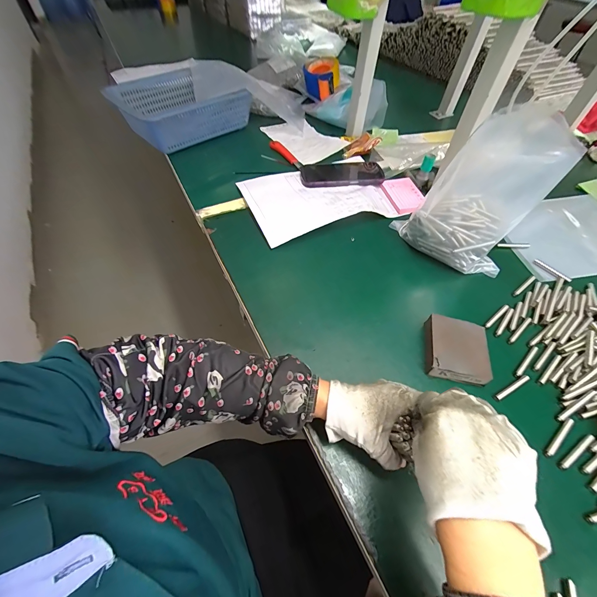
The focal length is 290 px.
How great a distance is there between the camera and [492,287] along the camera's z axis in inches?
18.70

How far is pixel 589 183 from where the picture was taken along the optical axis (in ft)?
2.139

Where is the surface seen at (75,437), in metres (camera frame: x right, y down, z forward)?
(-0.156, 0.097, 0.206)

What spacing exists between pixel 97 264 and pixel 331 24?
182.7 cm

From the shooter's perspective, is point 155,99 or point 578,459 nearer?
point 578,459

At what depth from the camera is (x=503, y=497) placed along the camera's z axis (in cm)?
18.3

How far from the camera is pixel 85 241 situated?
1712mm

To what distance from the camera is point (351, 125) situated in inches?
29.06

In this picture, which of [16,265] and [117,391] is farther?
[16,265]

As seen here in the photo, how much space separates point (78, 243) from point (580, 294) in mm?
2130

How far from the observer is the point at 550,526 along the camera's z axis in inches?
11.31

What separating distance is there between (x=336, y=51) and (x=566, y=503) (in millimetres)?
1576

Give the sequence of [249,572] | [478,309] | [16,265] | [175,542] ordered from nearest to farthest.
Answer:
[175,542] → [249,572] → [478,309] → [16,265]

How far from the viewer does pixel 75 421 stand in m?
0.209

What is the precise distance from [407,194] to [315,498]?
0.593 metres

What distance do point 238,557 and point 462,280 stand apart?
0.504 meters

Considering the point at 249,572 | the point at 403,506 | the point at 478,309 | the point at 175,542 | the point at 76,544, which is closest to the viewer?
the point at 76,544

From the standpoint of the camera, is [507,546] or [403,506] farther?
[403,506]

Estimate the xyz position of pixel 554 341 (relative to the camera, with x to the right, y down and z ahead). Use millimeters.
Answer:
(350, 59, 404)

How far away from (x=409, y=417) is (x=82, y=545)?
25.9 centimetres

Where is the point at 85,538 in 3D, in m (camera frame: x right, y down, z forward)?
(-0.111, 0.126, 0.154)

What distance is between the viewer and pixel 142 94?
727mm

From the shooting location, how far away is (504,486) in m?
0.188
